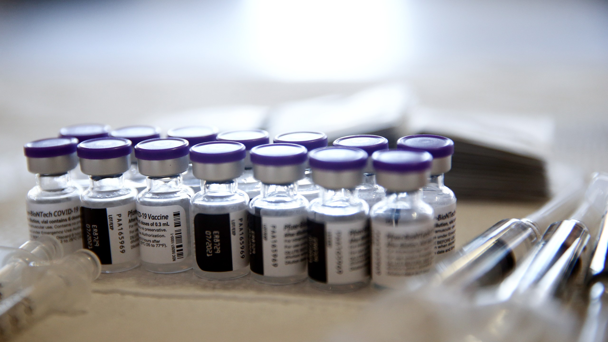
1. What's the z-distance of the white vial label at (401, 251) from the camera?
A. 2 in
B. 4 in
C. 8 in
C. 8 in
2. What's the camera's distance to pixel (39, 220)?
A. 19 in
B. 9 in
B. 9 in
3. what depth is the stack of paper at (492, 152) at
A. 40 in
B. 6 in
C. 21 in
D. 12 in
D. 12 in
4. Need depth of the row of vials at (246, 204) from the camera.
A. 6 in
B. 9 in
B. 9 in
